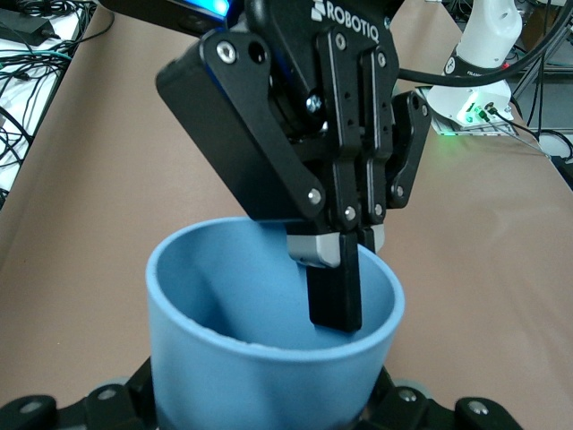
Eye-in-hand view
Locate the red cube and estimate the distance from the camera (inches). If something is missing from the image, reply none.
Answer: none
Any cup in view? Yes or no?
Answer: Yes
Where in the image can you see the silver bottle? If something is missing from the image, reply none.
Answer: none
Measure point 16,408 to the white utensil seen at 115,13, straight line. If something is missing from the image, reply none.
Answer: none
